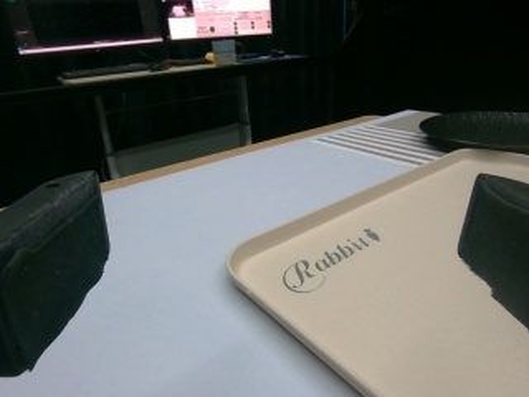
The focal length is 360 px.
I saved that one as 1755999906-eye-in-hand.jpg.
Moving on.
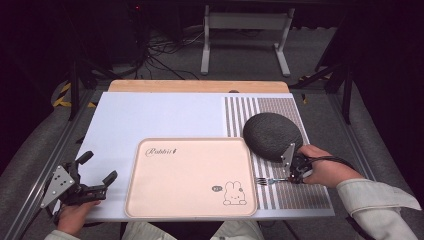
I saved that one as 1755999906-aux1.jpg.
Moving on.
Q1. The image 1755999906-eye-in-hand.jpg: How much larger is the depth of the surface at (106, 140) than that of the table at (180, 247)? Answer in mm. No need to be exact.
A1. 1278

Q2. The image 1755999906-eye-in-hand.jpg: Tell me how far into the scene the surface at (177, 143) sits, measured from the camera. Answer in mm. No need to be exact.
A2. 1791

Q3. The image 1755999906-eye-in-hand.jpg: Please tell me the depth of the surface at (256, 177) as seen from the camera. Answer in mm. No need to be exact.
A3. 455

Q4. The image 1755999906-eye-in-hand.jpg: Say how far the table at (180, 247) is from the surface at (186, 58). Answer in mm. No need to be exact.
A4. 1562

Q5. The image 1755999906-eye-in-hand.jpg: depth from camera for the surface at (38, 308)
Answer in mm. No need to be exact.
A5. 67

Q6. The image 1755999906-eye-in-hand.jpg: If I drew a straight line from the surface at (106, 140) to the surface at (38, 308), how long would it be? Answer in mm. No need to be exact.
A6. 1688

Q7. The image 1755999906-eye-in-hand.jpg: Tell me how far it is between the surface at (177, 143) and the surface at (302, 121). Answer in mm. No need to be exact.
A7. 766

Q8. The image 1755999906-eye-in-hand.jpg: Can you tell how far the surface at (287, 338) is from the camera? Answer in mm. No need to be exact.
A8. 211

